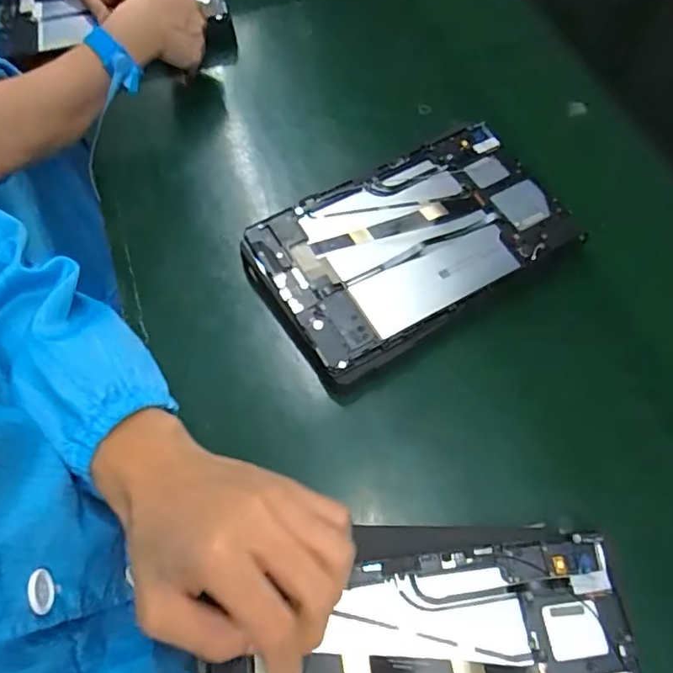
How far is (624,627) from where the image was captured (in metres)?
0.313

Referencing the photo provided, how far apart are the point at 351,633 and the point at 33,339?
0.255 metres

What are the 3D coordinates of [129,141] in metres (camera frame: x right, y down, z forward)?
(-0.211, -0.198, 0.554)

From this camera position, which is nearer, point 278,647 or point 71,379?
point 278,647

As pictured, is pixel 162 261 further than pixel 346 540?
Yes

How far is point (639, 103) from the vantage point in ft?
2.257

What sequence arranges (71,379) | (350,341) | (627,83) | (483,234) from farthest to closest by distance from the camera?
(627,83), (483,234), (350,341), (71,379)

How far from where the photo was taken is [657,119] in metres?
0.666

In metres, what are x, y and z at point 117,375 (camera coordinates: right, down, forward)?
(-0.136, 0.024, 0.336)

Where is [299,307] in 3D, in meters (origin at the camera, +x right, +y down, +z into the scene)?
(-0.027, -0.022, 0.411)

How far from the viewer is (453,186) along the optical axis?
0.465 meters

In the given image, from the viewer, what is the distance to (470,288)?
1.367ft

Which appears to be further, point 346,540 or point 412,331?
point 412,331

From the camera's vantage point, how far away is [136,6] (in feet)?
1.608

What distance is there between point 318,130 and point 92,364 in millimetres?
337

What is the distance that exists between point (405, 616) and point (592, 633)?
10.8 cm

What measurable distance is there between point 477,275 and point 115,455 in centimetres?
28.5

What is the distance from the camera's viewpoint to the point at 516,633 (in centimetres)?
31.3

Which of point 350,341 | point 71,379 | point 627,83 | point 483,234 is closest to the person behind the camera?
point 71,379

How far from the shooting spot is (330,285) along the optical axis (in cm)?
41.8

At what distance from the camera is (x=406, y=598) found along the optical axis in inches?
12.70

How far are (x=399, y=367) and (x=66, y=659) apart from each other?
0.267 m

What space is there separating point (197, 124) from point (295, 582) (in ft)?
1.553
